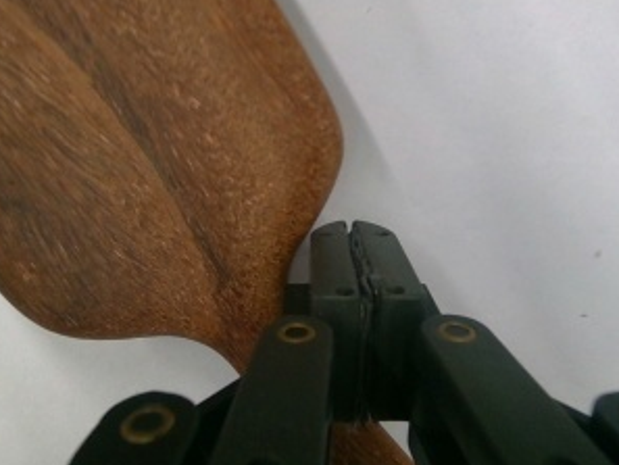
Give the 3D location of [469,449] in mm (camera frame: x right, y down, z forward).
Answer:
(18, 25, 52)

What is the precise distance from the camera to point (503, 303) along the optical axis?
4.87 inches

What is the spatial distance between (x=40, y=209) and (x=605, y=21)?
156 millimetres

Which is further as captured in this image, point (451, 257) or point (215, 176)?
point (451, 257)

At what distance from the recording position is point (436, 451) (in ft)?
0.21

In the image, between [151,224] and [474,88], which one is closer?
[151,224]

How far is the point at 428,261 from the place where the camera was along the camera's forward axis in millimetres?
125

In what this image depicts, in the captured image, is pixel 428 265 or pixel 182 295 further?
pixel 428 265

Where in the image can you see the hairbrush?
(76, 136)

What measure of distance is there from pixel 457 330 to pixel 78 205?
73 mm

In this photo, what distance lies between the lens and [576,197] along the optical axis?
12.6 cm

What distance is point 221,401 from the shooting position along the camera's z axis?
0.212 feet

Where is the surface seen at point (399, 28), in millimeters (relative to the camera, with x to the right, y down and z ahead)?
(26, -59, 130)

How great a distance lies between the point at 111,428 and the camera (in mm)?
53

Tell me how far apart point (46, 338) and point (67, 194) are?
0.06 metres

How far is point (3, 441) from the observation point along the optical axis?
0.402 feet

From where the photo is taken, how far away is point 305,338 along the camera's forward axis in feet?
0.22

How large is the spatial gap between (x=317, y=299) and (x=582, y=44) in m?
0.12
